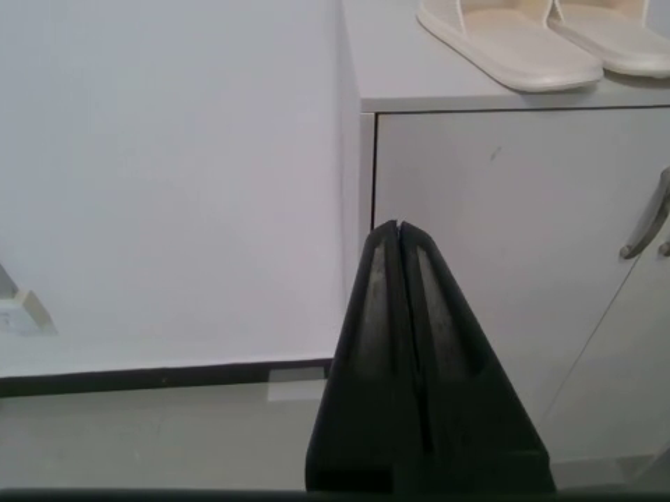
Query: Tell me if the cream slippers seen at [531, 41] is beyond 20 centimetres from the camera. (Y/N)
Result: Y
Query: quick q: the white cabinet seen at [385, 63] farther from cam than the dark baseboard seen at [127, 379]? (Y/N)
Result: N
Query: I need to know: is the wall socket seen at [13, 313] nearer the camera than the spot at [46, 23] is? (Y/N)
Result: N
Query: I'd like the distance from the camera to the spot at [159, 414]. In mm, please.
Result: 990 millimetres
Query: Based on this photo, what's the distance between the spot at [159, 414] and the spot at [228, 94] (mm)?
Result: 715 millimetres
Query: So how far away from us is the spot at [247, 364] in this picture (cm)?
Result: 99.6 centimetres
